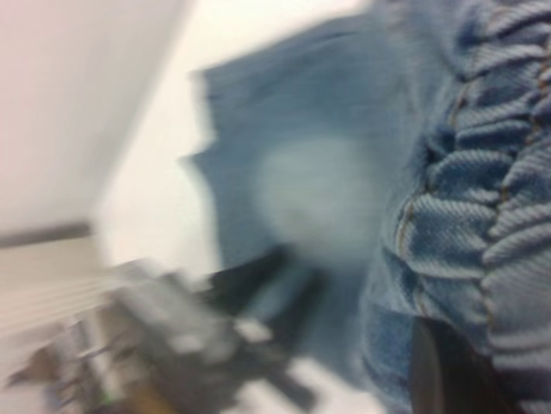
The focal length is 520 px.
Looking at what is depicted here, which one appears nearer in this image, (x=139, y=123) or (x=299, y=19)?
(x=299, y=19)

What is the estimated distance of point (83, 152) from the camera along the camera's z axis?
2.546ft

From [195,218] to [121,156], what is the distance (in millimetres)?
210

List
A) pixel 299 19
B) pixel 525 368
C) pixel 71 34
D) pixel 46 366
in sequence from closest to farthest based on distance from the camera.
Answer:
pixel 525 368
pixel 299 19
pixel 71 34
pixel 46 366

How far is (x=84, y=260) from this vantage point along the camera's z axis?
1051 mm

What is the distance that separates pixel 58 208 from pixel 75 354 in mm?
1015

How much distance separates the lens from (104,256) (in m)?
0.921

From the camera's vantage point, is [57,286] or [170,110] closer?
[170,110]

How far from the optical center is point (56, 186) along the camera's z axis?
33.51 inches

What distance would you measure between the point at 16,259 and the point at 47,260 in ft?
0.178

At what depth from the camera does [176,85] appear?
0.561m

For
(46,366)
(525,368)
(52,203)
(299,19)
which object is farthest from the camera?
(46,366)

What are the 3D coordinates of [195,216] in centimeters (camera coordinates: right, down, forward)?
(-8.8, 0.5, 59.8)

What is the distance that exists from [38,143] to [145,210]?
6.67 inches

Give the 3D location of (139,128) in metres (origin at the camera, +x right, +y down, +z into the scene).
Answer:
(-0.169, -0.107, 0.671)

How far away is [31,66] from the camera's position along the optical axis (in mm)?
569

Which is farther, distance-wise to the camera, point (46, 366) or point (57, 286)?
point (46, 366)

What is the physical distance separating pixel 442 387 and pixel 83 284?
103.8cm

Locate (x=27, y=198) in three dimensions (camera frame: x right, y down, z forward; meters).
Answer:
(-0.395, -0.022, 0.857)

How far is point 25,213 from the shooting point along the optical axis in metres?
0.901

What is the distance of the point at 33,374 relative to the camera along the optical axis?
242.4cm

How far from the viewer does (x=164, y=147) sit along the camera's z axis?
0.619 meters

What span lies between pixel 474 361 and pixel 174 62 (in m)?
0.505
